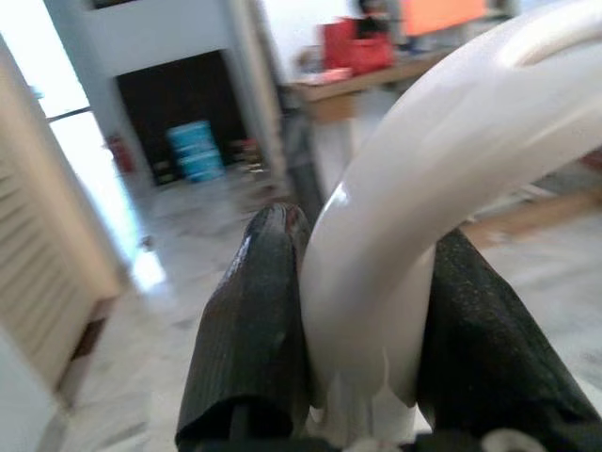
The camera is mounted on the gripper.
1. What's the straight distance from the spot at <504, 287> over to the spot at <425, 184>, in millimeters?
About 29mm.
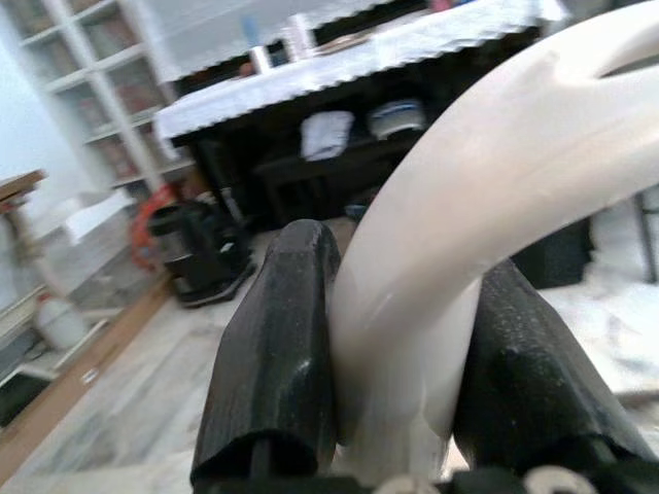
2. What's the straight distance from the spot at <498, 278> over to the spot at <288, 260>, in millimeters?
About 36mm.
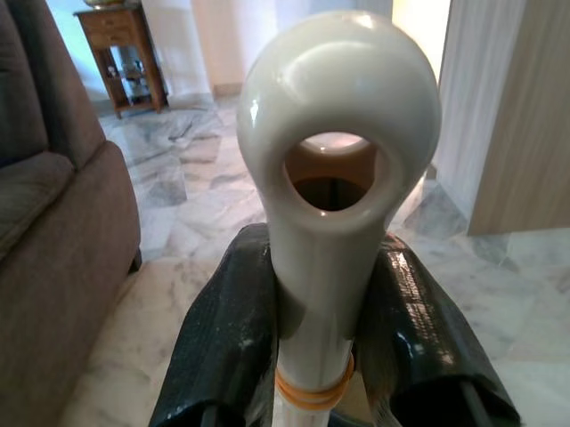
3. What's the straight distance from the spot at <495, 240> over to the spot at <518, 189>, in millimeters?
About 173mm.
